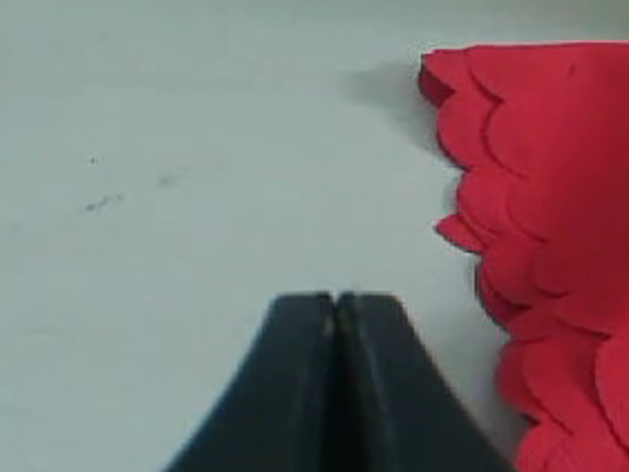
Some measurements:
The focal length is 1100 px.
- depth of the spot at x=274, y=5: 48.4 centimetres
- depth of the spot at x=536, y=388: 33.3 centimetres
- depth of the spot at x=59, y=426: 31.9 centimetres
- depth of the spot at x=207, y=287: 36.0 centimetres
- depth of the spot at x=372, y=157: 41.4 centimetres
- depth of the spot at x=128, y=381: 33.2 centimetres
